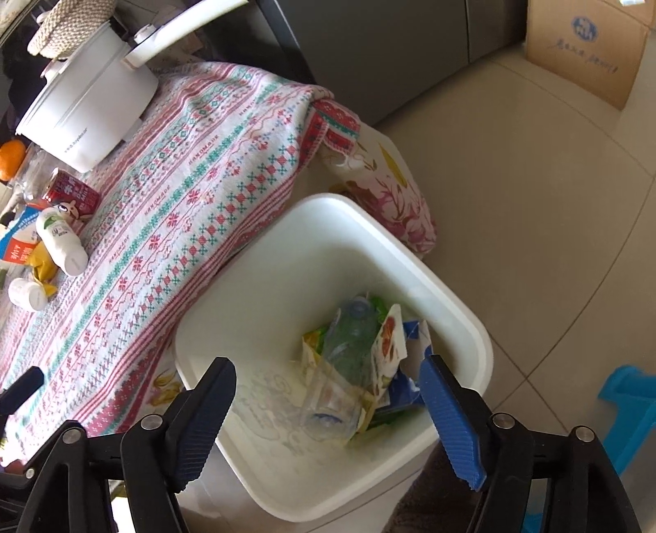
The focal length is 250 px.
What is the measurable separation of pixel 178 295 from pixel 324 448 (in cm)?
24.5

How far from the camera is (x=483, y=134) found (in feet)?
1.674

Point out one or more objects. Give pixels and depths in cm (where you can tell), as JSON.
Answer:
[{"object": "clear bottle", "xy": [352, 340]}, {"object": "white bin", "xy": [366, 219], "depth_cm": 23.1}]

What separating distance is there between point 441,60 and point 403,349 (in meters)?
0.608

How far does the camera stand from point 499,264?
431 mm

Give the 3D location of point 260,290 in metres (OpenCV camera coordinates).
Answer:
(-0.071, 0.015, 0.303)

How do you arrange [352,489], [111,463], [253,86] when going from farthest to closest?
1. [253,86]
2. [352,489]
3. [111,463]

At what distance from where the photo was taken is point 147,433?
0.062 metres

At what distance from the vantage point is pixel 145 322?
0.206 m

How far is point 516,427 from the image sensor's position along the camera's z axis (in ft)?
0.214

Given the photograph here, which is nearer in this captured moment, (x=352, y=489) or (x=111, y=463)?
(x=111, y=463)

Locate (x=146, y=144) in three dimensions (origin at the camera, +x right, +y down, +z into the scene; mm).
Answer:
(-243, -175, 305)

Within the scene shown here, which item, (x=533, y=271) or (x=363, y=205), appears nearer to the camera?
(x=363, y=205)

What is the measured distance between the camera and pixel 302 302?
1.206 ft

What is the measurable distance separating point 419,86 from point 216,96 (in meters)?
0.437

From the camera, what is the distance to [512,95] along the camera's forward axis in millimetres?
521

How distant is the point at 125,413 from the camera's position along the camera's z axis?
21.3 centimetres

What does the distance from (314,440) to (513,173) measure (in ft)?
1.903
